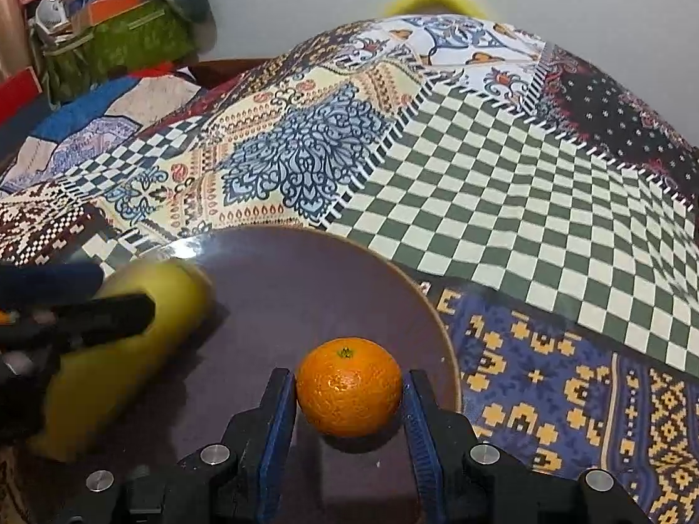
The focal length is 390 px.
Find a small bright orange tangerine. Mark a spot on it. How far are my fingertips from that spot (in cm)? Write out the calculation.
Where the fingertips would meet: pixel (347, 395), depth ≈ 12.9 cm
Small bright orange tangerine: pixel (348, 380), depth ≈ 10.9 cm
Ahead = object depth - fingertip depth = 10.9 - 12.9 = -2.0 cm
Right of the fingertips ≈ 0.0 cm
Down from the fingertips ≈ -1.0 cm
Total distance = √(ahead² + right² + down²) = √((-2.0)² + 0.0² + (-1.0)²) = 2.2 cm
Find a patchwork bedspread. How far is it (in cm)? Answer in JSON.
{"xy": [563, 233], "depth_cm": 19.8}
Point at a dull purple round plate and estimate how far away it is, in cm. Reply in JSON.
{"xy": [288, 289], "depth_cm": 18.0}
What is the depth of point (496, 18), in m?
0.88
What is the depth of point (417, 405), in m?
0.10
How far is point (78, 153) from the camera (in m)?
0.63
